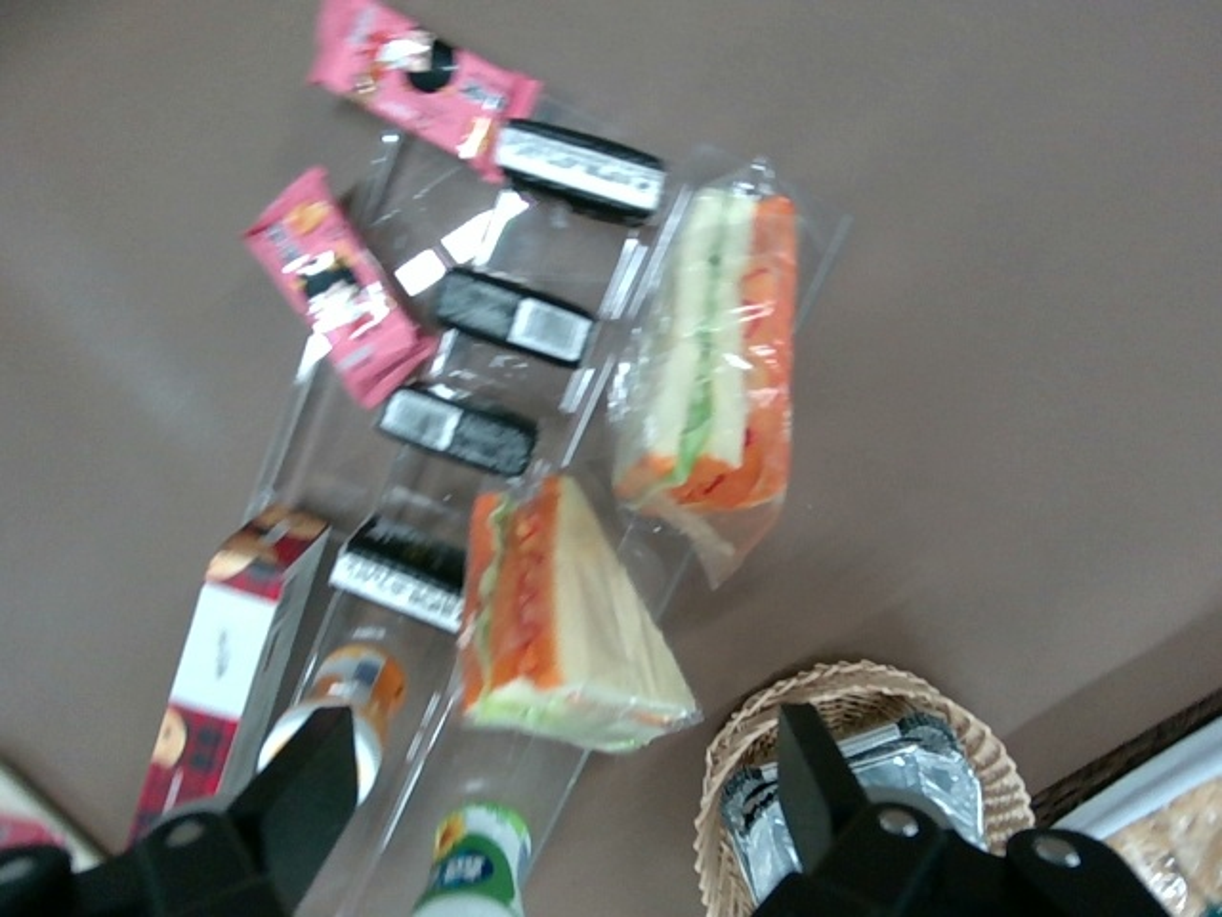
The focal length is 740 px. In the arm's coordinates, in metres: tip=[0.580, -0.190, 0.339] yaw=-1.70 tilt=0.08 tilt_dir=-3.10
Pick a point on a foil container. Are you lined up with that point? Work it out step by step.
Foil container: at (925, 768)
Where the gripper would land: (599, 434)
Gap right in the picture ≈ 0.201 m
Gap up in the picture ≈ -0.204 m
Picture right, in the arm's axes = (cos(yaw), sin(yaw)) = (cos(-1.70), sin(-1.70)) = (-0.129, -0.992)
Picture up, in the arm's axes = (-sin(yaw), cos(yaw)) = (0.992, -0.129)
Move = gap right · picture right + gap up · picture up = 0.201 · (-0.129, -0.992) + (-0.204) · (0.992, -0.129) = (-0.228, -0.173) m
New position = tip + move = (0.580, -0.190) + (-0.228, -0.173) = (0.352, -0.363) m
Distance to move = √((-0.228)² + (-0.173)²) = 0.286 m
Lined up (within 0.02 m)? 0.286 ≥ 0.02, so no
